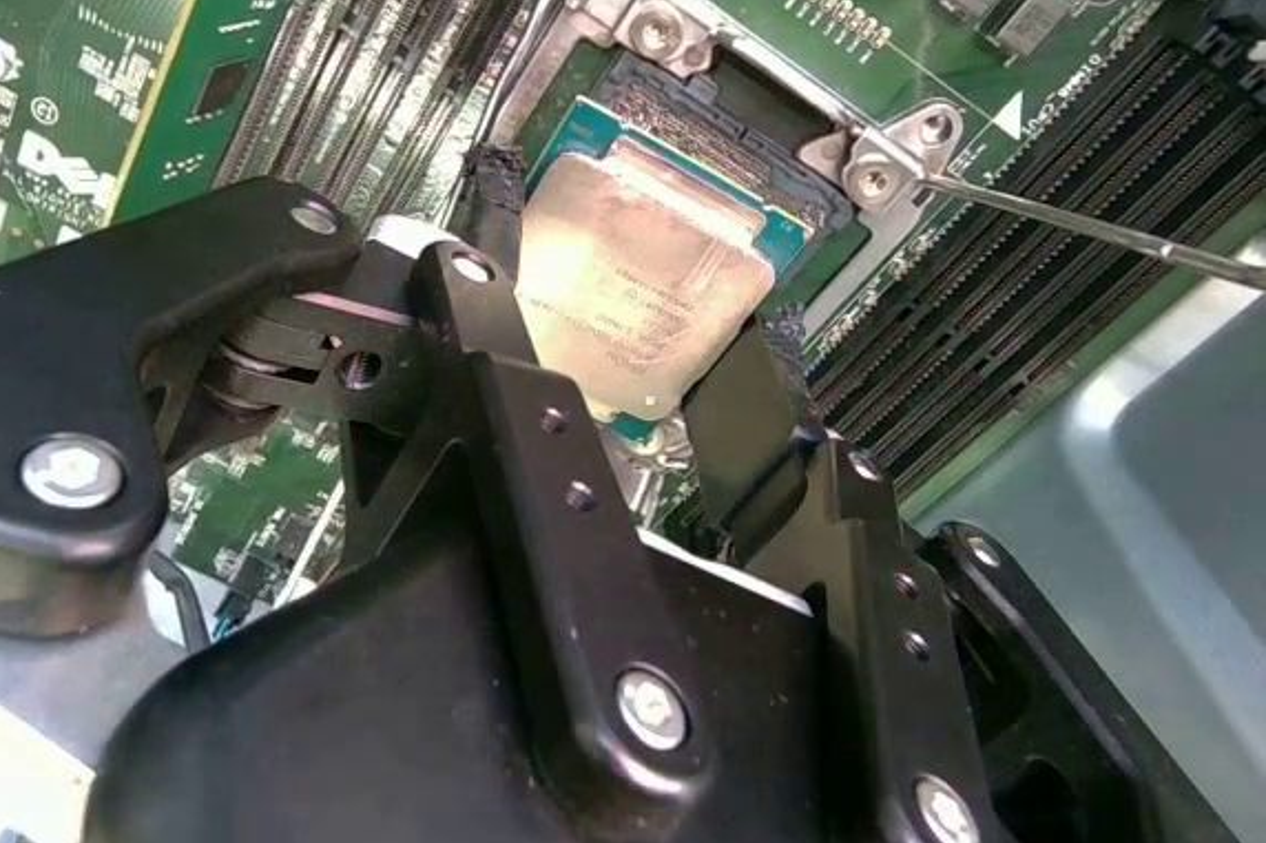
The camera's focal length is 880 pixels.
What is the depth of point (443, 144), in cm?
16.0
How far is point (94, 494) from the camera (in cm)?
6.0
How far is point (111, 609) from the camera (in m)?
0.06
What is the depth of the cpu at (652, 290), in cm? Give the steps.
Real size ≈ 4.3 cm
Endpoints: (521, 213), (733, 337)
Apparent size = √((733 − 521)² + (337 − 213)²) = 246 px
Depth = focal length × real size / apparent size = 880 × 4.3 / 246 = 15.4 cm
